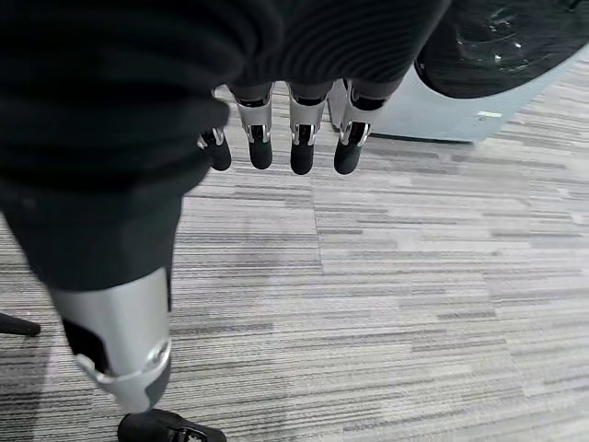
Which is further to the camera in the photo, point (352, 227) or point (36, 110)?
point (352, 227)

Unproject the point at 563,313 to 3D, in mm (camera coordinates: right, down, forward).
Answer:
(749, 213, 759)

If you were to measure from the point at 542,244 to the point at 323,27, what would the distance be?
1.092 m

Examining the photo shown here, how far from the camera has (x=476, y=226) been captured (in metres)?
0.830

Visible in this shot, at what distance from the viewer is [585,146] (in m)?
1.097

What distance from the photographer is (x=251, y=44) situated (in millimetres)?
62

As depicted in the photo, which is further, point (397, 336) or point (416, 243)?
point (416, 243)

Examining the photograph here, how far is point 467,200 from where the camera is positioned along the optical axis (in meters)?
0.866

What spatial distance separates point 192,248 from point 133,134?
64.1cm

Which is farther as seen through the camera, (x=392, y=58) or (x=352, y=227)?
(x=352, y=227)

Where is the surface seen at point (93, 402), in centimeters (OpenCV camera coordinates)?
(-33.5, 30.5, 52.1)

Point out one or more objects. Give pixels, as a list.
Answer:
- white washing machine (496, 63)

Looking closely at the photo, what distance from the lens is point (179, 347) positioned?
0.574m

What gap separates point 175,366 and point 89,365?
0.566m

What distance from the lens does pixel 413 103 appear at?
0.789 m

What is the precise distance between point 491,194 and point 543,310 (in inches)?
13.88

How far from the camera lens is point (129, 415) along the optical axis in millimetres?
498

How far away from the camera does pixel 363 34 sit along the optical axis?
0.068m
